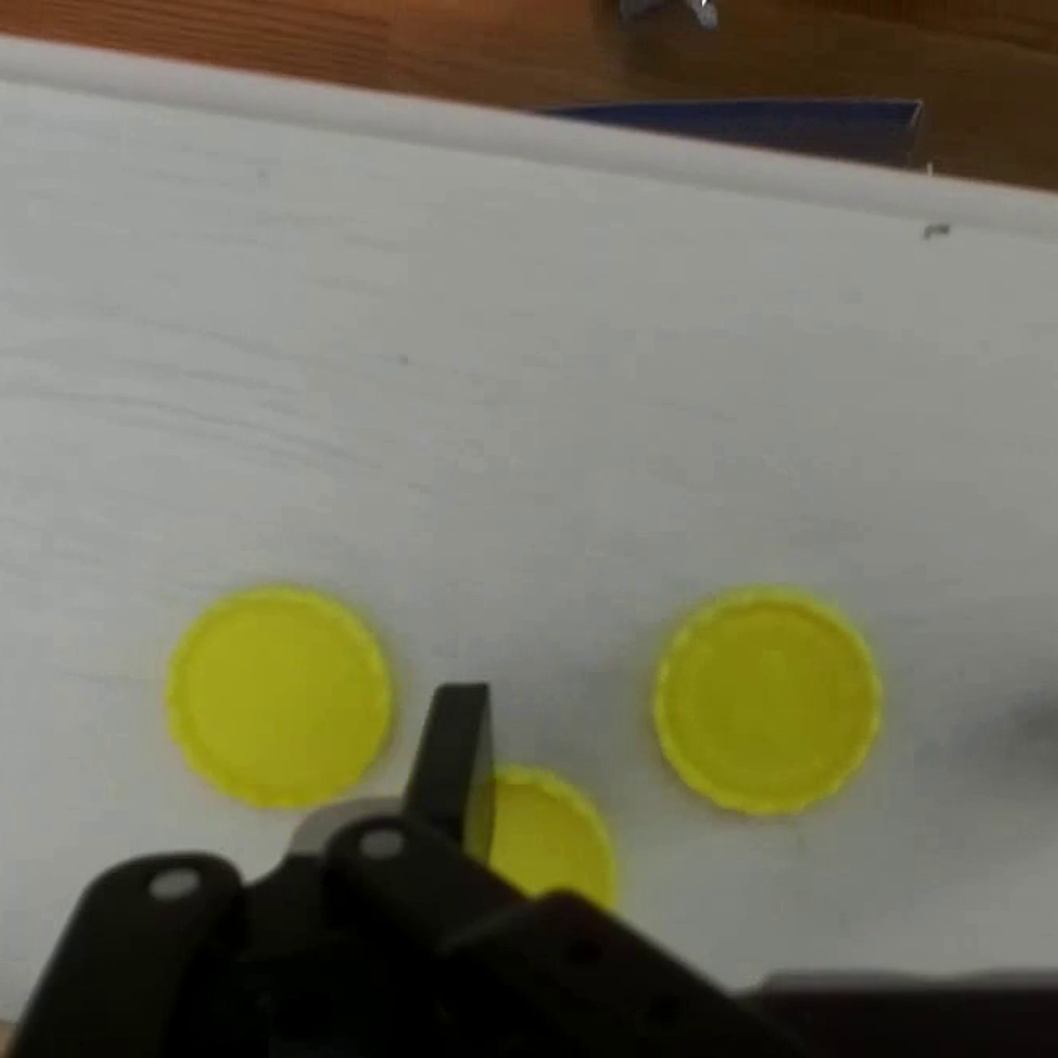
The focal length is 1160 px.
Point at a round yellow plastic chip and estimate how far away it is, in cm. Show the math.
Location: (769, 699)
Opposite edges: (767, 585), (767, 816)
Size in pixels = 816 - 585 = 231 px
Actual size ≈ 3.3 cm
Depth = focal length * actual size / size in pixels = 1160 * 3.3 / 231 = 16.6 cm
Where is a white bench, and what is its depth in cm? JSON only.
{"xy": [49, 315], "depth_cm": 16.0}
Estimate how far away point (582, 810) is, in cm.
16.7
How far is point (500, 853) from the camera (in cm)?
16.8
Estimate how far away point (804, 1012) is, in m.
0.092
